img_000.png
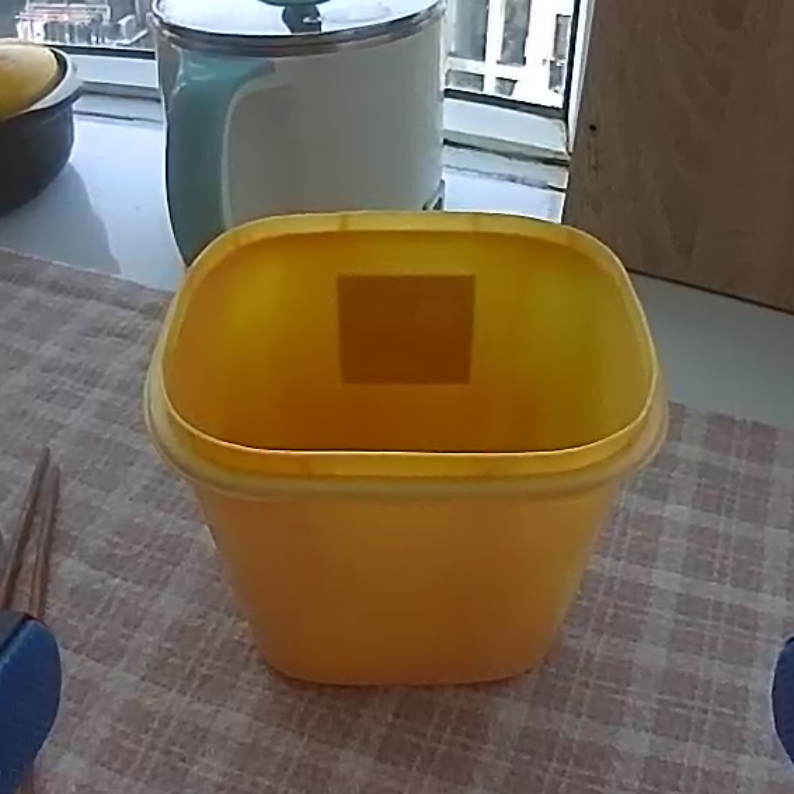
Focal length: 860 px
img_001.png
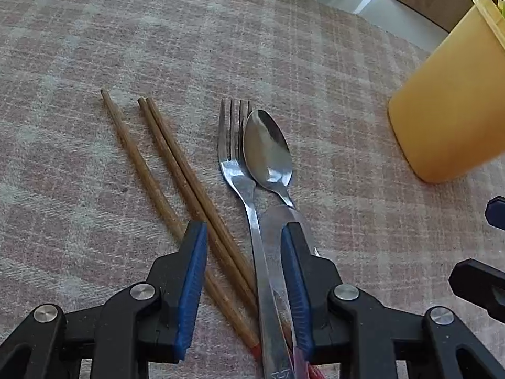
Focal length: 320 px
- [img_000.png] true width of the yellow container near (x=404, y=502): 13.4 cm.
